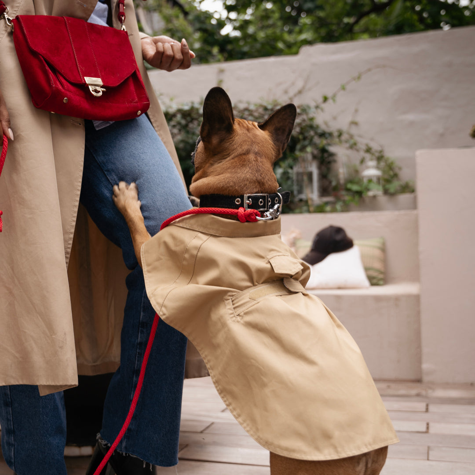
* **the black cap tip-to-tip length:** 29cm
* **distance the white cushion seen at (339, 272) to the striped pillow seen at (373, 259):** 23cm
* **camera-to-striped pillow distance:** 424cm
